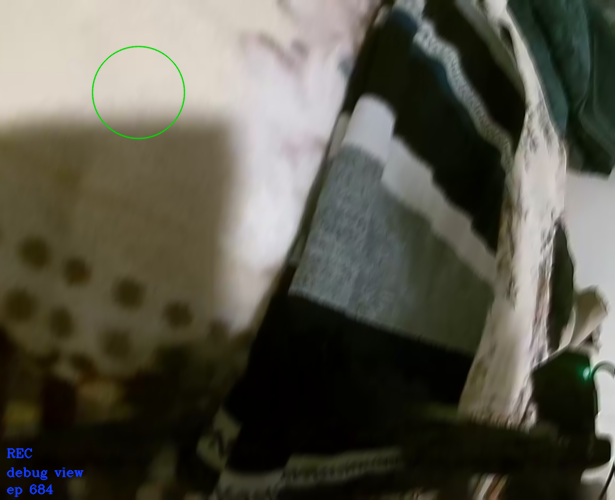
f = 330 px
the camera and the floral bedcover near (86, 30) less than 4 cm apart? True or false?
False
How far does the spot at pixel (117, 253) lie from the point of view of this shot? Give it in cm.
10.9 cm
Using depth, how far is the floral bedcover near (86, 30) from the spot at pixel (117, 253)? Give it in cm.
9.3 cm
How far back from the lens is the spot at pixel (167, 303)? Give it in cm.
12.3 cm
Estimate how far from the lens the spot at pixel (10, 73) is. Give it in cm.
7.2 cm
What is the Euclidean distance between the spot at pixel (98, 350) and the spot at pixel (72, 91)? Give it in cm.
9.9 cm
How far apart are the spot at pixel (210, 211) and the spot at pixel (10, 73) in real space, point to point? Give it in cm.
10.3 cm
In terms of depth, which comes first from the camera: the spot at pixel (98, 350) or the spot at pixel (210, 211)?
The spot at pixel (98, 350)
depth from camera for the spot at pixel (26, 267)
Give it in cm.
8.5 cm
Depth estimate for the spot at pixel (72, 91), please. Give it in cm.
9.1 cm
